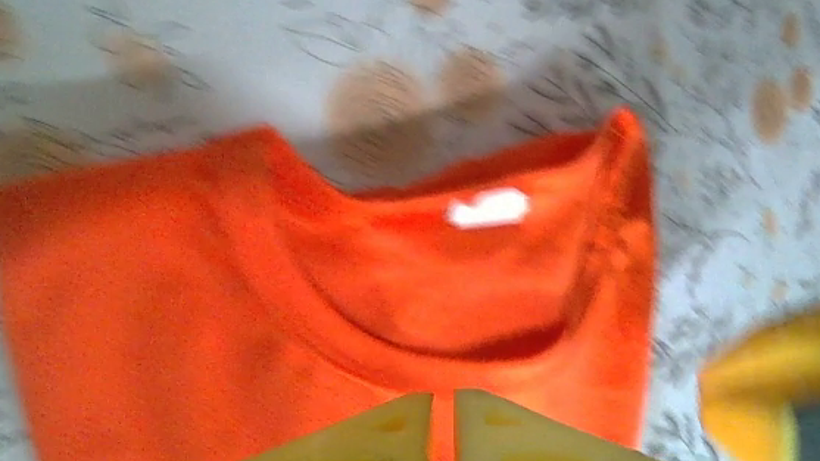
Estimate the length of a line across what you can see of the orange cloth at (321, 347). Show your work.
Actual size ≈ 23.0 cm
Edge pixels: (13, 363), (650, 330)
Apparent size = √((650 - 13)² + (363 - 330)²) = 638 px
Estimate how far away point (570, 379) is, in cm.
22.1
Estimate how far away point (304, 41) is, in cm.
18.7
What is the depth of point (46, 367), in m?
0.142
